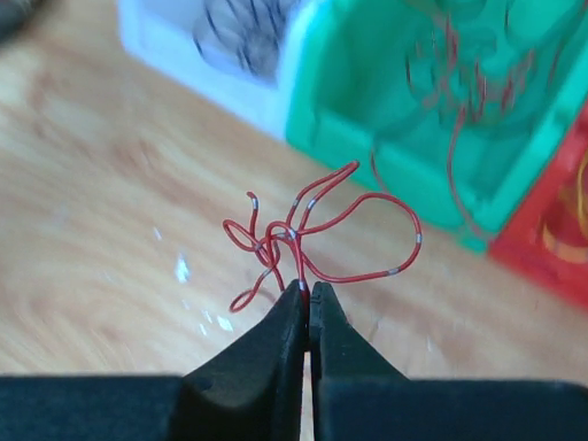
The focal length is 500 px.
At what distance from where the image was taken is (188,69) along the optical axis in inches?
11.32

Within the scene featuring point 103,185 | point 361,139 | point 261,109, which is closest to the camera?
point 361,139

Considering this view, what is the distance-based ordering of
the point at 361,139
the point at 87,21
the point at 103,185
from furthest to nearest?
the point at 87,21 > the point at 103,185 > the point at 361,139

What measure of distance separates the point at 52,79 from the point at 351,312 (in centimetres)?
25.8

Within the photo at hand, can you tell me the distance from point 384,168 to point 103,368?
20.1 cm

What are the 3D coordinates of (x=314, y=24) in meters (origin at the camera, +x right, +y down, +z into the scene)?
(0.010, -0.090, 0.228)

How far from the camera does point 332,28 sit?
230 mm

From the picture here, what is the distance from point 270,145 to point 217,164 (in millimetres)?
35

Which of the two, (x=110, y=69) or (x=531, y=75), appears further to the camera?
(x=110, y=69)

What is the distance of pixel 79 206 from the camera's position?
0.325m

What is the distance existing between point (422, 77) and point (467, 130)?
0.142 feet

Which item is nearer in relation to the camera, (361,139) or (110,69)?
(361,139)

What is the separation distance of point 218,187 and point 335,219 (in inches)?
2.99

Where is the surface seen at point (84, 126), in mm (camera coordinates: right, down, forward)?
(-137, -62, 337)

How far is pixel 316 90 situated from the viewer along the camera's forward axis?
0.247 metres

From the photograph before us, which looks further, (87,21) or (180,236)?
(87,21)

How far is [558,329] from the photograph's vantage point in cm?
25.0

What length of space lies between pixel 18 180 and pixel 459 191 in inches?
11.07

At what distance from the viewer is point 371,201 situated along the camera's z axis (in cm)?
28.6

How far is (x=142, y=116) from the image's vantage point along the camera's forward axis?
0.329 meters

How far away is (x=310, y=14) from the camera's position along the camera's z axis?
0.229 metres

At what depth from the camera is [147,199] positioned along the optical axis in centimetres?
31.6

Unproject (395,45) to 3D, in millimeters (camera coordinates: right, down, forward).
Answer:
(63, -108, 301)
